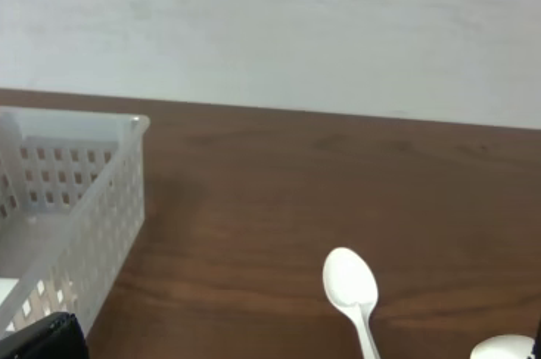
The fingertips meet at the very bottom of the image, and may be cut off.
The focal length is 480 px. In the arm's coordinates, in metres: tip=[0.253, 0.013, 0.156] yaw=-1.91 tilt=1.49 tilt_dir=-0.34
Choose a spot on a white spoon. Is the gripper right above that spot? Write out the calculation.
White spoon: at (350, 281)
Going straight down, the gripper lands: below the image
Offset right in the image ≈ 0.041 m
Offset up in the image ≈ 0.204 m
Image right, in the arm's axes = (cos(yaw), sin(yaw)) = (cos(-1.91), sin(-1.91)) = (-0.333, -0.943)
Image up, in the arm's axes = (-sin(yaw), cos(yaw)) = (0.943, -0.333)
Move = offset right × image right + offset up × image up = 0.041 × (-0.333, -0.943) + 0.204 × (0.943, -0.333) = (0.179, -0.107) m
Goal = tip + move = (0.253, 0.013) + (0.179, -0.107) = (0.432, -0.094) m
Length of the move = √(0.179² + (-0.107)²) = 0.209 m
Lined up (within 0.02 m)? 0.209 ≥ 0.02, so no
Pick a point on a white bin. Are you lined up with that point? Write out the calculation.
White bin: at (2, 224)
Going straight down, the gripper lands: below the image
Offset right in the image ≈ -0.231 m
Offset up in the image ≈ 0.240 m
Image right, in the arm's axes = (cos(yaw), sin(yaw)) = (cos(-1.91), sin(-1.91)) = (-0.333, -0.943)
Image up, in the arm's axes = (-sin(yaw), cos(yaw)) = (0.943, -0.333)
Move = offset right × image right + offset up × image up = -0.231 × (-0.333, -0.943) + 0.240 × (0.943, -0.333) = (0.303, 0.138) m
Goal = tip + move = (0.253, 0.013) + (0.303, 0.138) = (0.556, 0.151) m
Length of the move = √(0.303² + 0.138²) = 0.333 m
Lined up (within 0.02 m)? 0.333 ≥ 0.02, so no
